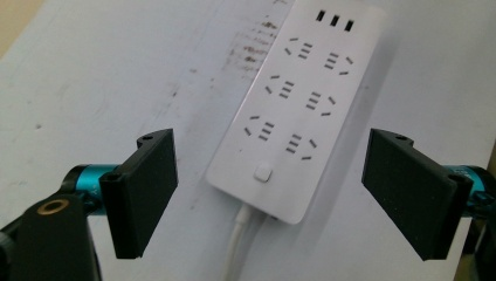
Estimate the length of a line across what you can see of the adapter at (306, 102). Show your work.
Physical span ≈ 8.4 cm
Endpoints: (256, 78), (343, 121)
Apparent span = √((343 − 256)² + (121 − 78)²) = 97 px
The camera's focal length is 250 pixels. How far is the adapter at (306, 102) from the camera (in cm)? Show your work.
Depth = focal length × physical span / apparent span = 250 × 8.4 / 97 = 21.6 cm
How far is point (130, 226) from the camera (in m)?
0.07
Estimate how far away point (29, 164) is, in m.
0.26
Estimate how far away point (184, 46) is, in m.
0.28
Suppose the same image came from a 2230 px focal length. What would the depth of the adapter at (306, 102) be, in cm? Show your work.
Depth = focal length × physical span / apparent span = 2230 × 8.4 / 97 = 193.1 cm
